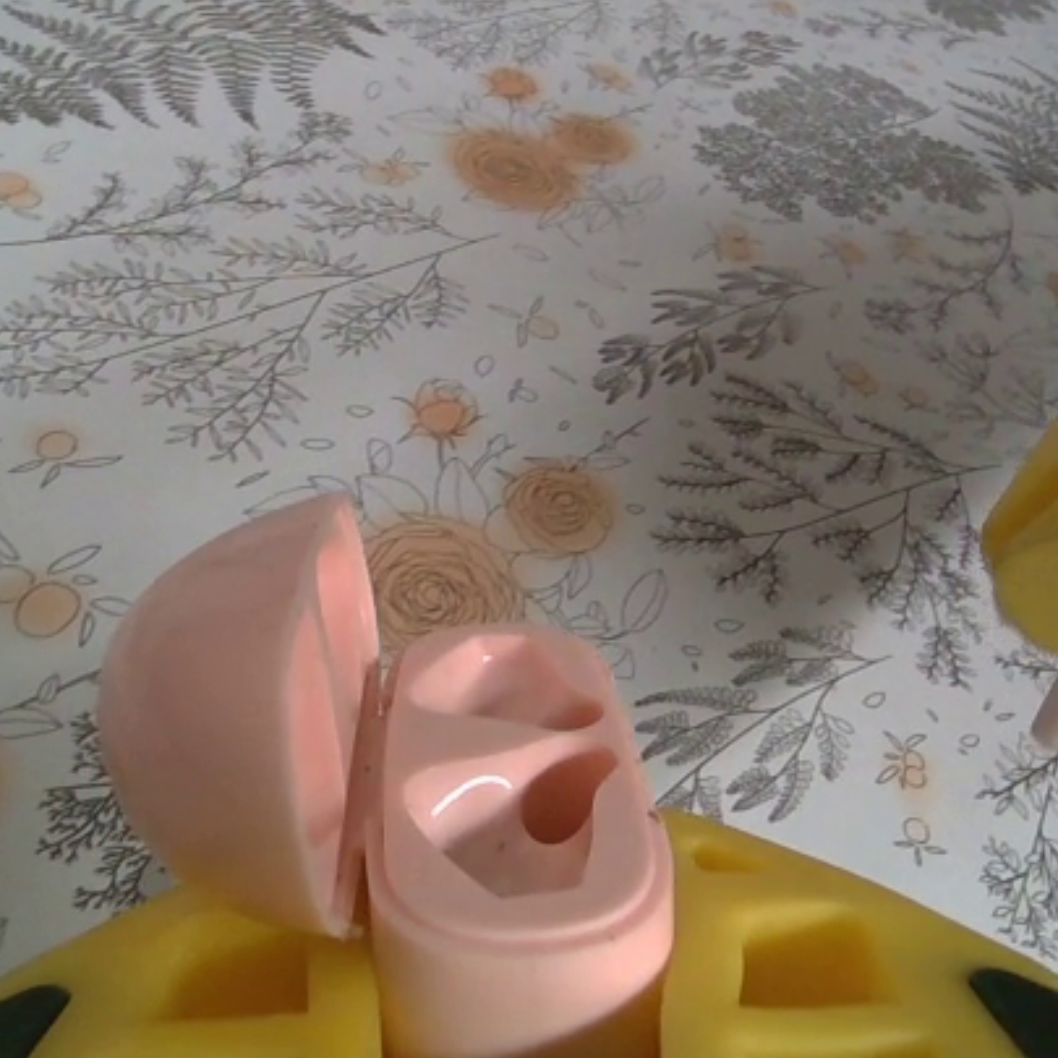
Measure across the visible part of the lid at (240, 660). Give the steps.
True size: about 2.7 cm
Opposite edges: (217, 888), (255, 522)
Apparent size = sqrt((255 - 217)^2 + (888 - 522)^2) = 368 px
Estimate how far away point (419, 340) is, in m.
0.272
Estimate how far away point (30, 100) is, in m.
0.298
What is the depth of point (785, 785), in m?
0.212
